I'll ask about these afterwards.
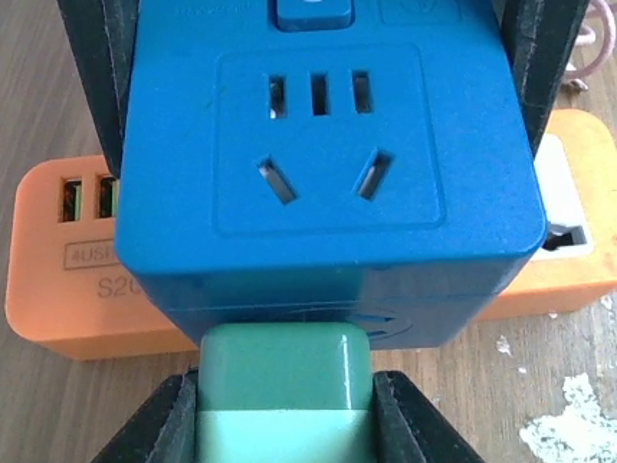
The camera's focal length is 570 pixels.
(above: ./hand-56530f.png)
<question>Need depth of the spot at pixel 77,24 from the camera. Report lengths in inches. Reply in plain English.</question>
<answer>I'd estimate 3.4 inches.</answer>
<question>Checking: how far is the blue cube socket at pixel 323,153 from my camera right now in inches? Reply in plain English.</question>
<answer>About 3.2 inches from the camera.</answer>
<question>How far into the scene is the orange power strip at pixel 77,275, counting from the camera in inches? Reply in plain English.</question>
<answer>About 5.4 inches.</answer>
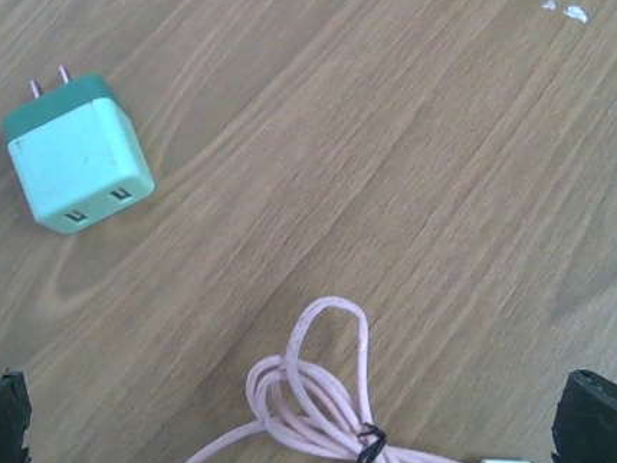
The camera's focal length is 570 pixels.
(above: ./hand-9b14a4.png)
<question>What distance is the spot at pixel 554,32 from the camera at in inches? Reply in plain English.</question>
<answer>8.4 inches from the camera.</answer>
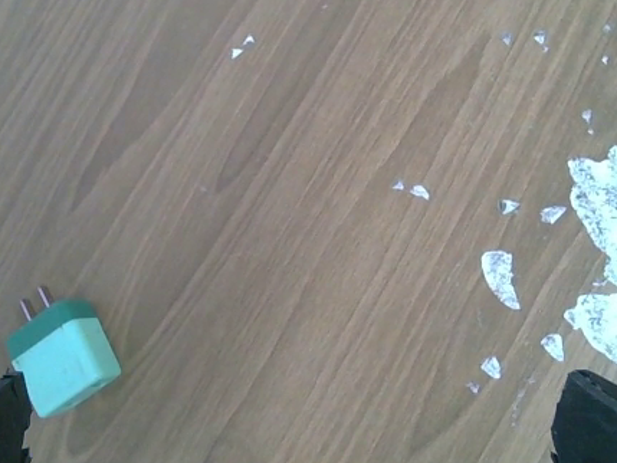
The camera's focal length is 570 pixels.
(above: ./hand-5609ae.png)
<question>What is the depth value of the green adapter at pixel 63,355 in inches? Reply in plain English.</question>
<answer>Roughly 10.6 inches from the viewpoint.</answer>
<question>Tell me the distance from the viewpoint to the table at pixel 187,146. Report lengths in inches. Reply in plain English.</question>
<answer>It's 11.7 inches away.</answer>
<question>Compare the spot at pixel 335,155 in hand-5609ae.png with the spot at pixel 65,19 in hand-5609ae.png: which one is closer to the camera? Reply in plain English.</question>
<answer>I'd say the spot at pixel 335,155 in hand-5609ae.png.</answer>
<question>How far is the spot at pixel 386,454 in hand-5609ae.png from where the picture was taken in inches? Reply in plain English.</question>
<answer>The depth is 10.0 inches.</answer>
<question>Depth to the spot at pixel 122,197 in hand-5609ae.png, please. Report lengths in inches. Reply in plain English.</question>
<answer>Close to 11.9 inches.</answer>
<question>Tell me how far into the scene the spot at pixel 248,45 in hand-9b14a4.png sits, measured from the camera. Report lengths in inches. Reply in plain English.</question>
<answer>Close to 8.9 inches.</answer>
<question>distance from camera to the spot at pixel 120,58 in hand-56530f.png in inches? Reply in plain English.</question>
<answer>About 3.5 inches from the camera.</answer>
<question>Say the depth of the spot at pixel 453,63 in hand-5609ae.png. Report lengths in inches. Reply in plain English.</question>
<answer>The camera is 10.7 inches from the spot at pixel 453,63 in hand-5609ae.png.</answer>
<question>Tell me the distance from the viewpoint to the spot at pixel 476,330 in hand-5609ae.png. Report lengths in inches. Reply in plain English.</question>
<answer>Roughly 10.0 inches.</answer>
